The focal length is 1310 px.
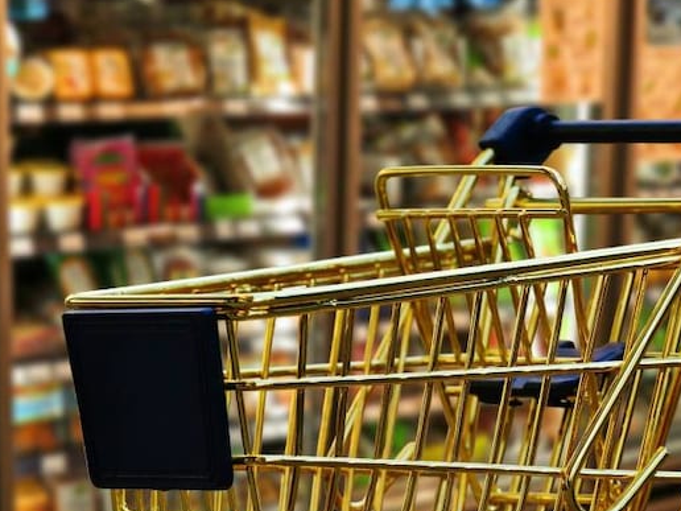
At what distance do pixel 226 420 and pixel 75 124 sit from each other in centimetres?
237

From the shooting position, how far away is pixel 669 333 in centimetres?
105

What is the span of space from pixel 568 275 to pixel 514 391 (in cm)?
19

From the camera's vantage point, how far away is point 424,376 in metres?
0.97

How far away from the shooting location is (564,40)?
3587mm

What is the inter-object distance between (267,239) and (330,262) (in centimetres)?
240

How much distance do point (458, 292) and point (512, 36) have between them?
9.51ft

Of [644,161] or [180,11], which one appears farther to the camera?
[644,161]

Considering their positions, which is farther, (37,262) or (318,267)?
(37,262)

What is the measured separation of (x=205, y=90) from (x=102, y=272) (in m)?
0.53

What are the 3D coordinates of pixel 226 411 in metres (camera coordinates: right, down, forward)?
(-0.08, 0.11, 0.93)

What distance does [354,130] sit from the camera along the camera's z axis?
124 inches

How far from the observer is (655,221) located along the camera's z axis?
4.45 m

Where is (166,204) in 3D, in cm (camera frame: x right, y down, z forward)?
(-43, -13, 319)

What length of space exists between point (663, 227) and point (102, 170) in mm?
2137

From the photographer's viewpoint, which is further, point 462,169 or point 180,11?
point 180,11

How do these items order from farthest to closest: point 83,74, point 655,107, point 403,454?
point 655,107
point 83,74
point 403,454

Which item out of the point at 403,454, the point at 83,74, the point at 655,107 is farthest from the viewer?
the point at 655,107

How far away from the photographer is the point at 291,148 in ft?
11.4

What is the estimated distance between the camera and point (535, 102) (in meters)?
3.65

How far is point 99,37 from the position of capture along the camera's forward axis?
3.14m

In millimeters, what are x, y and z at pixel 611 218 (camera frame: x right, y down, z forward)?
(746, -103, 3713)

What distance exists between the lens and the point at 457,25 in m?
3.77
